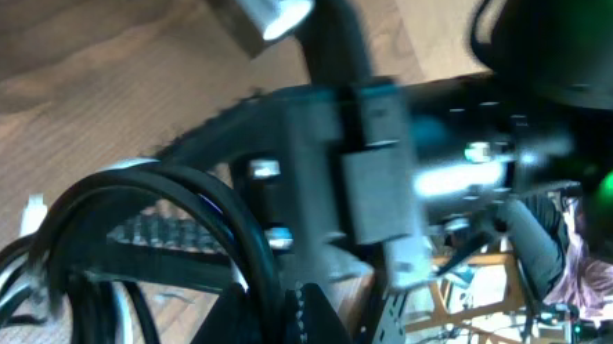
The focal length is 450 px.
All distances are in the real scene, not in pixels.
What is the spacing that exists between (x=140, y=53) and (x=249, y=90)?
12.4cm

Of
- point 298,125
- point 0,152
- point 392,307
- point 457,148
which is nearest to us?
point 298,125

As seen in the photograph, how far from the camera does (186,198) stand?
91 mm

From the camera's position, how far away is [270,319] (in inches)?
3.41

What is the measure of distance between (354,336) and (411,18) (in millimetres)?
551

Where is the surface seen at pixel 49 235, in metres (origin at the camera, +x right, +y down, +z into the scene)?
(-0.073, 0.018, 0.122)

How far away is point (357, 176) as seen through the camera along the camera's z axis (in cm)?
12.3

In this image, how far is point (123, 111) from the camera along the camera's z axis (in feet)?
1.030

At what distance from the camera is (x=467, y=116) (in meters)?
0.161

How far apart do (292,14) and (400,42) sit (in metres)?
0.675

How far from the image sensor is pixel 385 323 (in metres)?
0.532

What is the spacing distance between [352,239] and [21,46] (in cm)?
24.7

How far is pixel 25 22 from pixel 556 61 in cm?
28.4

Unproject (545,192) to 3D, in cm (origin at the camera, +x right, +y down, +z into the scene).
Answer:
(9.1, 0.8, 17.7)

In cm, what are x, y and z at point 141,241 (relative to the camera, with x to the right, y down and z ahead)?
(-4.7, 2.0, 12.6)

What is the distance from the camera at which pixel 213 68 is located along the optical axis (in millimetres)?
395

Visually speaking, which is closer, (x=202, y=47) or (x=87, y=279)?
(x=87, y=279)

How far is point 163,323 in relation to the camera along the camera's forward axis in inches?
12.70

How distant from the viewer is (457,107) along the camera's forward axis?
0.162 meters

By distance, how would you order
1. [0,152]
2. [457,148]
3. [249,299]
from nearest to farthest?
[249,299] → [457,148] → [0,152]

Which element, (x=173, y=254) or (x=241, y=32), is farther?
(x=241, y=32)

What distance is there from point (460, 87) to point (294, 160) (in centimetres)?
8.2

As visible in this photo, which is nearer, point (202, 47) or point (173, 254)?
point (173, 254)
